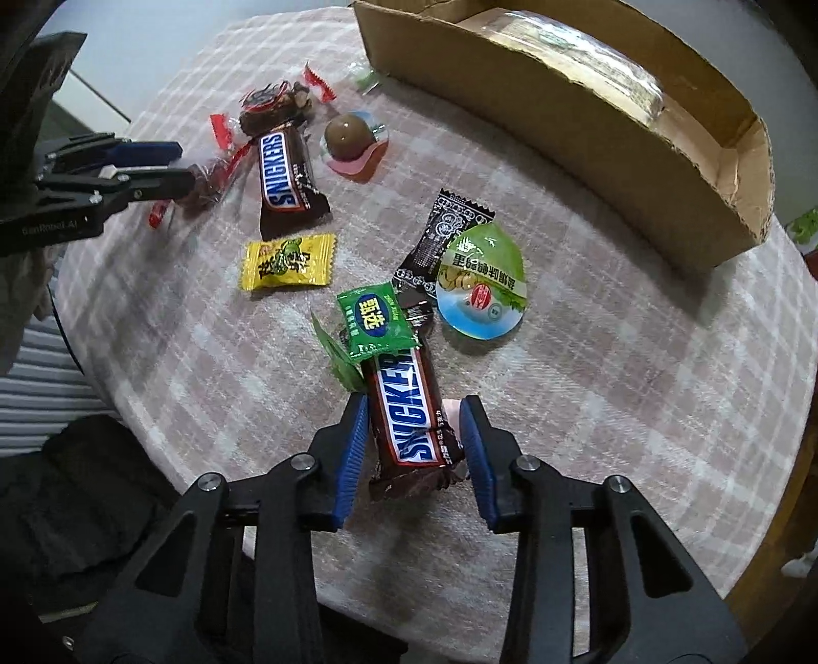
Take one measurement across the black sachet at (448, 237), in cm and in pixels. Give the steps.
True size ≈ 4.6 cm
Edges: (420, 288), (469, 200)
Size in the image = √((469 - 420)² + (288 - 200)²) = 101 px
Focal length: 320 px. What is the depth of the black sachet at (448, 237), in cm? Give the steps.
Distance from the camera = focal length × true size / size in the image = 320 × 4.6 / 101 = 14.6 cm
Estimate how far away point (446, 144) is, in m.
0.156
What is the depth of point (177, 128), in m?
0.197
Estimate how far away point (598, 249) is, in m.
0.137
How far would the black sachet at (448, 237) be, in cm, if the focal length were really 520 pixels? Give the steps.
Distance from the camera = focal length × true size / size in the image = 520 × 4.6 / 101 = 23.7 cm
